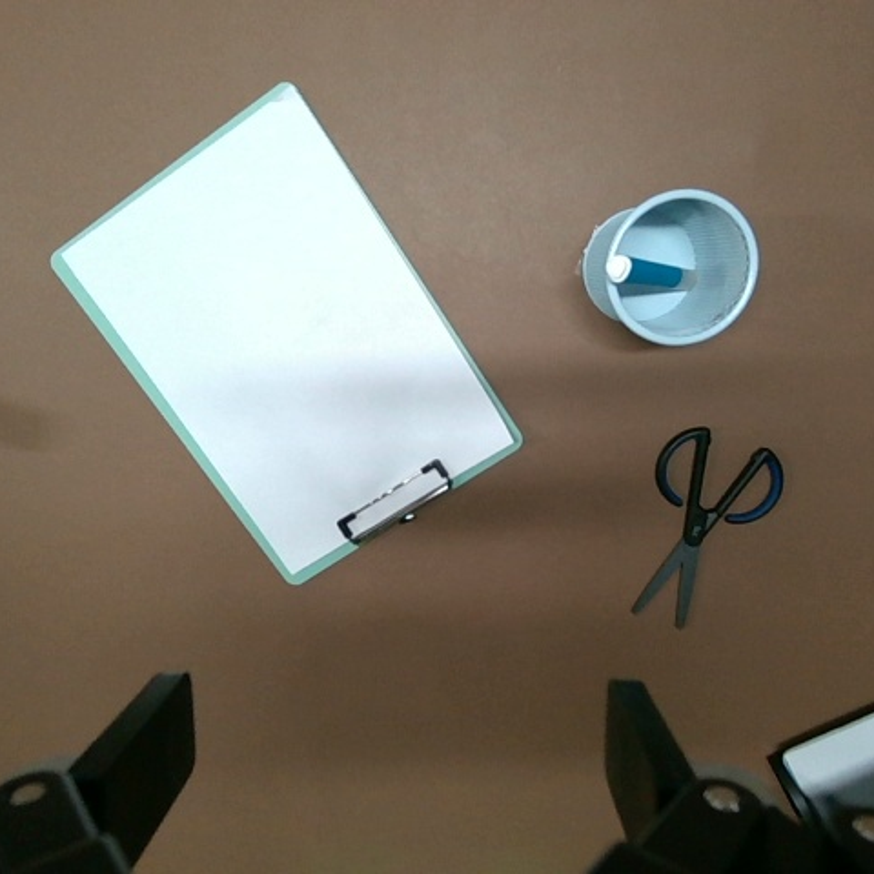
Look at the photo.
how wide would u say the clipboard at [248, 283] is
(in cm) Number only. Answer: 22.1
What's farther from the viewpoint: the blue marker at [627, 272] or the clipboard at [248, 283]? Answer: clipboard
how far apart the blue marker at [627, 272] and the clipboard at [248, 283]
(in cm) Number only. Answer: 27.7
